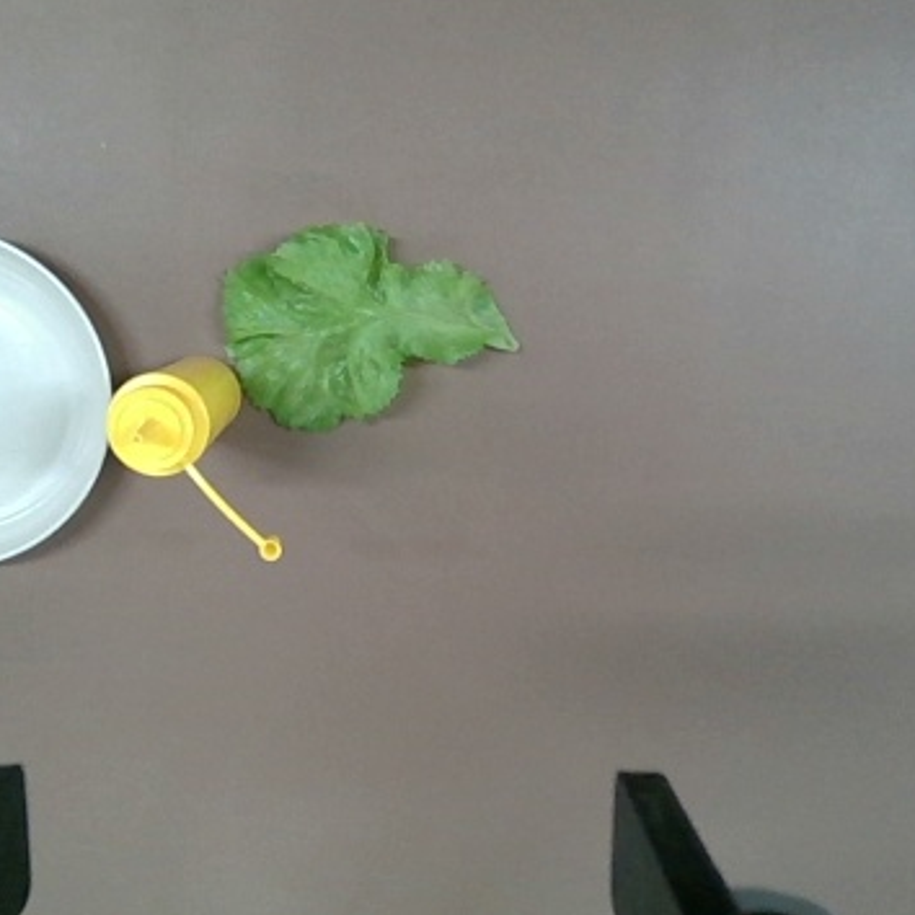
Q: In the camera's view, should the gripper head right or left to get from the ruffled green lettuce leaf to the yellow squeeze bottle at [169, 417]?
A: left
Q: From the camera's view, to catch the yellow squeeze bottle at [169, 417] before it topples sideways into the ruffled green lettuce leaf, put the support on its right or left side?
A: right
